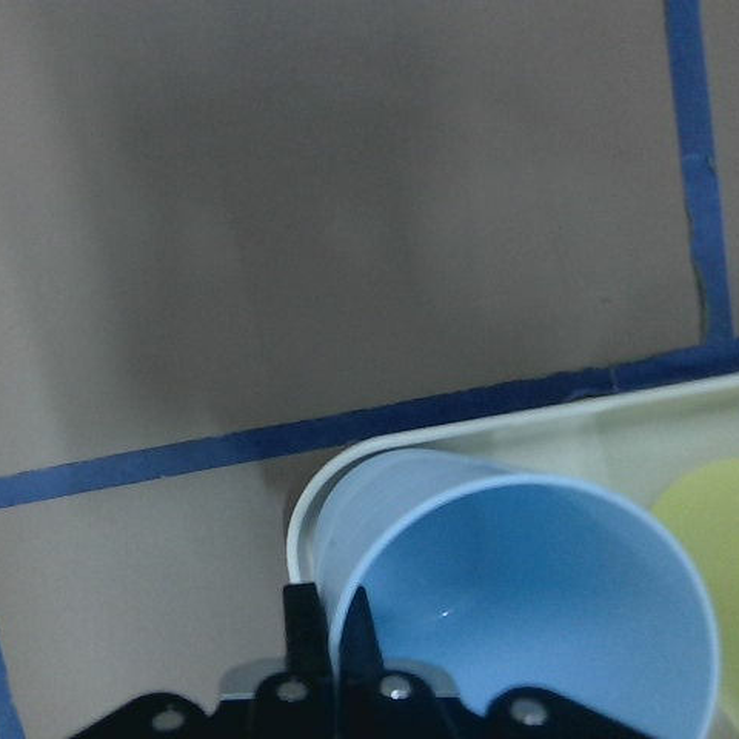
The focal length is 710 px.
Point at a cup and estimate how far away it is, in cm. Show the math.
Pixel: (507, 578)
Edges: (290, 546), (716, 636)
Size in pixels = √((716 − 290)² + (636 − 546)²) = 435 px
Physical size ≈ 11.0 cm
Depth = focal length × physical size / size in pixels = 710 × 11.0 / 435 = 18.0 cm
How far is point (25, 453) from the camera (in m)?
0.216
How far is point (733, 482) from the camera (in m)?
0.203
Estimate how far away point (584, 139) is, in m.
0.200
